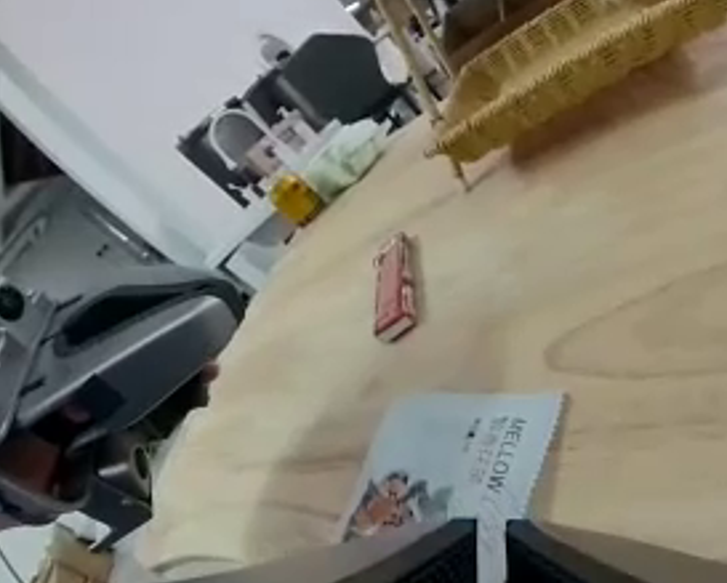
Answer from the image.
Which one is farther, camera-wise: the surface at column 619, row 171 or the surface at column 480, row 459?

the surface at column 619, row 171

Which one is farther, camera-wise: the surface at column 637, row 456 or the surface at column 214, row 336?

the surface at column 214, row 336

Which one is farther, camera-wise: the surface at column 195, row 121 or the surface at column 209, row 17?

the surface at column 209, row 17

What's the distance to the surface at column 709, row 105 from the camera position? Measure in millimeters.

162 millimeters

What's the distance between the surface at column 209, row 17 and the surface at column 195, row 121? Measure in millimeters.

1317 millimeters

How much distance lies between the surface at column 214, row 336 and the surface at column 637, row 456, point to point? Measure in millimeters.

168 millimeters

